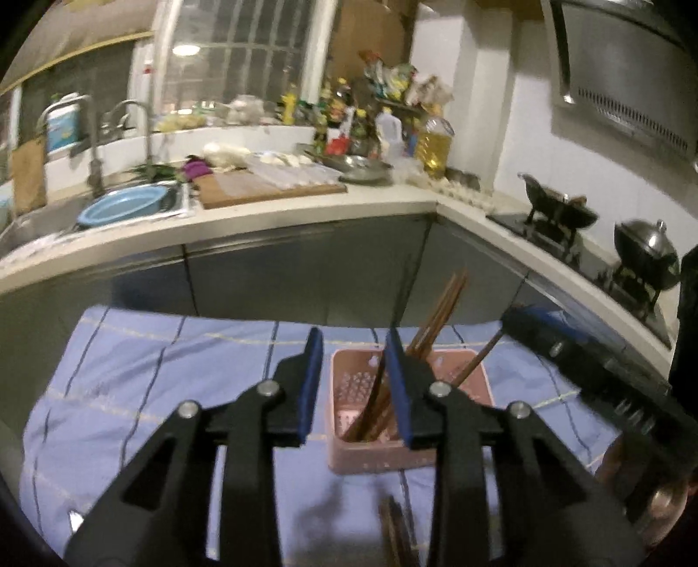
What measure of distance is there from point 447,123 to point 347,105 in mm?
446

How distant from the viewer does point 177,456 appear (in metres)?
0.048

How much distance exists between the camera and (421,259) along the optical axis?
0.958m

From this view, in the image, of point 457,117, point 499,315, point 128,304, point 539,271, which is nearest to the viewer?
point 128,304

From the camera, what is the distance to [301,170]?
27.28 inches

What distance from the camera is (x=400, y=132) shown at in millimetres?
966

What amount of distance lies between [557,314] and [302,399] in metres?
0.697

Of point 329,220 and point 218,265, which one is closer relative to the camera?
point 218,265

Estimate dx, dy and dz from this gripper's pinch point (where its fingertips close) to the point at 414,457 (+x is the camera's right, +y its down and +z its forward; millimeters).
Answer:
(61, 148, 92)

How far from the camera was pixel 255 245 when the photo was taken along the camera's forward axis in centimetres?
56.3

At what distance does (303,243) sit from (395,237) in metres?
0.312

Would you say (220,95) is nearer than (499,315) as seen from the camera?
No

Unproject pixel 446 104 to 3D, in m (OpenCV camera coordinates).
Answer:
(0.406, -0.749, 0.958)

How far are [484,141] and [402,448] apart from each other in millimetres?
1263

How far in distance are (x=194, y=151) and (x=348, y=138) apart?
0.603 m

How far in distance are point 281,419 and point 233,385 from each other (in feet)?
0.952

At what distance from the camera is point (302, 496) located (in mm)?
208

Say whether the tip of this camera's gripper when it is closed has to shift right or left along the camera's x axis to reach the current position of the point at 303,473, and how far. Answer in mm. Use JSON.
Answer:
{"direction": "left", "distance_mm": 55}

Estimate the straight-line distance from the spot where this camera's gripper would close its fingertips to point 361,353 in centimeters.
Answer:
12.8

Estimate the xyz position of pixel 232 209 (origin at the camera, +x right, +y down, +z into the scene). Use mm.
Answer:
(-259, -142, 524)

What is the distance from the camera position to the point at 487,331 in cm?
48.3

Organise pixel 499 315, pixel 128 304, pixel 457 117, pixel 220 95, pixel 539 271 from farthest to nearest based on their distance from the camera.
pixel 457 117, pixel 220 95, pixel 499 315, pixel 539 271, pixel 128 304

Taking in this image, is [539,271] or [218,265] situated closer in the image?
[218,265]

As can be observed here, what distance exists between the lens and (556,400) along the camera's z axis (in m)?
0.337

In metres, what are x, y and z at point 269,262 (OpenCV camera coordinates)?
(-0.196, -0.030, 0.604)

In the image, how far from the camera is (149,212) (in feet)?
1.530

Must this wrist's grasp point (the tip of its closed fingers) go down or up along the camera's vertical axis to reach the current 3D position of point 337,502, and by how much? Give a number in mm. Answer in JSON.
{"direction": "down", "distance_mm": 205}
